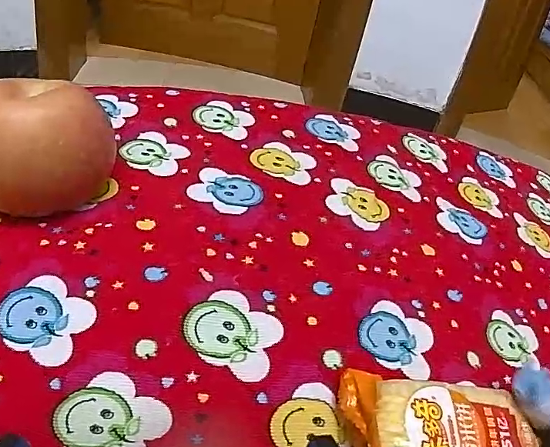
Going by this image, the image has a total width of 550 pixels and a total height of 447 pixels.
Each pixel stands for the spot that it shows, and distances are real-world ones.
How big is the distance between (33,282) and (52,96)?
0.082 meters

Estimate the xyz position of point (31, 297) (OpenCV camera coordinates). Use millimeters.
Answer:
(-94, 27, 166)

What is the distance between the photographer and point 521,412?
0.162 m

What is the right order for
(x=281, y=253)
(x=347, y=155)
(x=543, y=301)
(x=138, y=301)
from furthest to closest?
(x=347, y=155)
(x=543, y=301)
(x=281, y=253)
(x=138, y=301)

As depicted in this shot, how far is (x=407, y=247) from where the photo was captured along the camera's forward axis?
0.803 feet

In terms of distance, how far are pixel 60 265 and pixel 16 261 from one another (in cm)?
2.0

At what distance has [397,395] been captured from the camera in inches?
5.97

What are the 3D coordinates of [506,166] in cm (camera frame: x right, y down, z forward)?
(19.6, -5.5, 36.6)

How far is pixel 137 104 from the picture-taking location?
0.290 metres

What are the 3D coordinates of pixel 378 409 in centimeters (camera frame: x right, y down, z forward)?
(3.7, 6.0, 14.8)

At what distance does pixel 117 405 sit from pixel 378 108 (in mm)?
1526

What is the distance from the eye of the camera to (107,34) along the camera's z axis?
1.635 m

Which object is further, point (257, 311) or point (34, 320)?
point (257, 311)

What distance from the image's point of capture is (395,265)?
23.2 cm

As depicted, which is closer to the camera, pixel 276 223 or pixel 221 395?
pixel 221 395

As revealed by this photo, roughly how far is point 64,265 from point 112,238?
2.6 centimetres

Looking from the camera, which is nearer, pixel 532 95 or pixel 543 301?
pixel 543 301

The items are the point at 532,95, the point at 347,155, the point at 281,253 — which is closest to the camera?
the point at 281,253

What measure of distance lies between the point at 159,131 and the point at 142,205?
7.0cm

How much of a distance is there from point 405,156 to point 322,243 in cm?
12.5

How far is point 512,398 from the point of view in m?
0.169

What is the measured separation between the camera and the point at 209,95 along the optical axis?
0.316 m

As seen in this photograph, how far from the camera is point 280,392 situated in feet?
0.537
